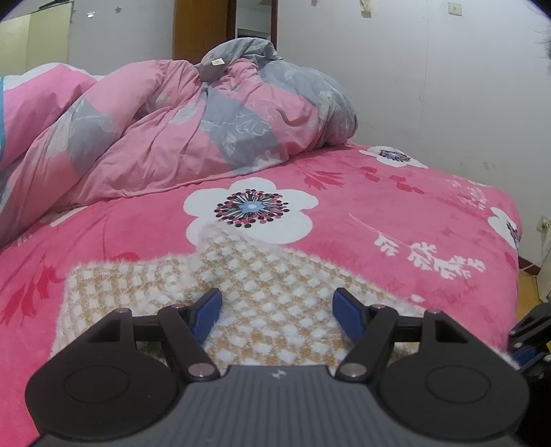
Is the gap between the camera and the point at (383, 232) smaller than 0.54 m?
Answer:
yes
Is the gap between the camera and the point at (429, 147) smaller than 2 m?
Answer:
yes
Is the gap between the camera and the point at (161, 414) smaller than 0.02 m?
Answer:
no
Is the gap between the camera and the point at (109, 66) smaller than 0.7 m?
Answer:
no
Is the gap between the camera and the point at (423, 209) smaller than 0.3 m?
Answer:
no
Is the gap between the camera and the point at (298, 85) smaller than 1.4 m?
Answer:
yes
